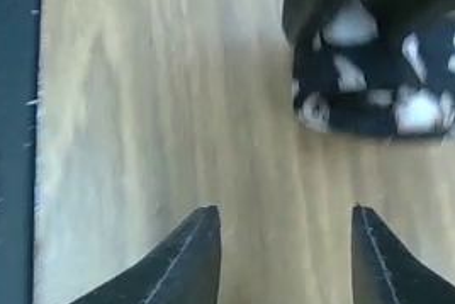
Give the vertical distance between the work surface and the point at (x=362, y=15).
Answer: It's 39 mm up.
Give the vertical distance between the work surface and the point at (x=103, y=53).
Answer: It's 0 mm up.
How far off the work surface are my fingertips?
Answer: The tips are 44 mm up.
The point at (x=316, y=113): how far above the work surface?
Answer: It's 23 mm up.
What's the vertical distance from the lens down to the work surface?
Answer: It's 189 mm up.
